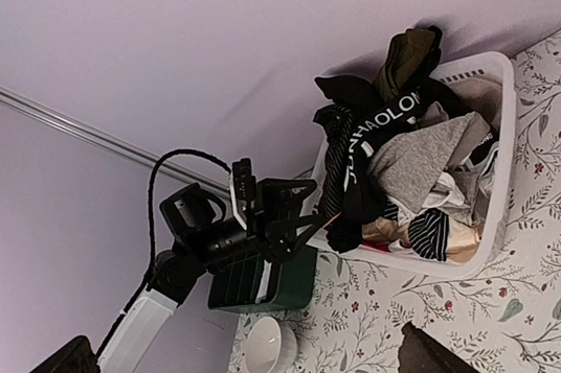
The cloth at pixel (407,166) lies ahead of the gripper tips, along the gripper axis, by 28.4 cm.
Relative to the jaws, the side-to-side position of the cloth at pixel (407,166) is 18.7 cm right.
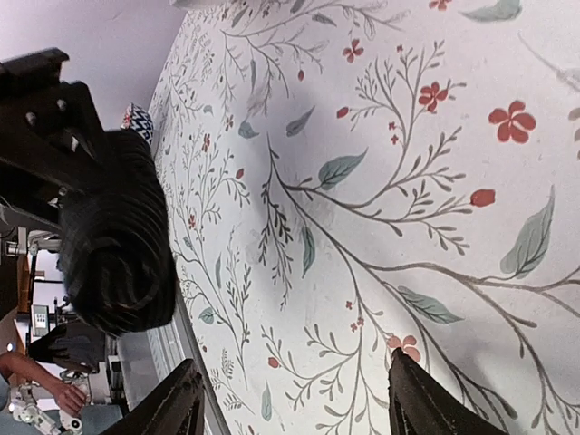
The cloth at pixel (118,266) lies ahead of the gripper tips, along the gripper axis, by 2.5 cm.
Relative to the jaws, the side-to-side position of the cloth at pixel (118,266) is 6.8 cm left.
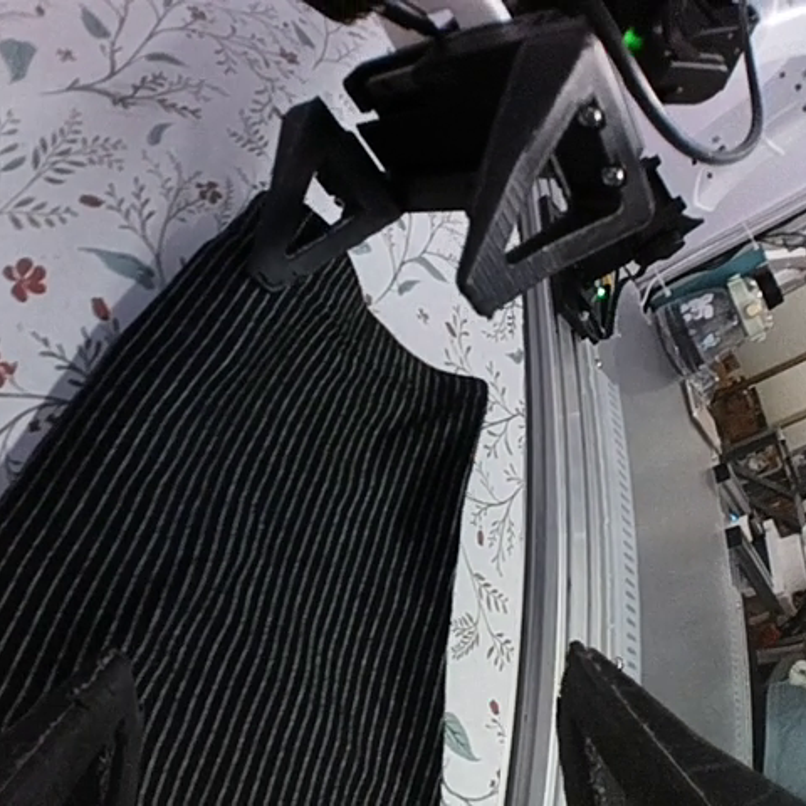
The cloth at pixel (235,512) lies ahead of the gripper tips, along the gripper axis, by 8.7 cm.
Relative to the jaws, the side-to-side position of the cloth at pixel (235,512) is 3.8 cm left.
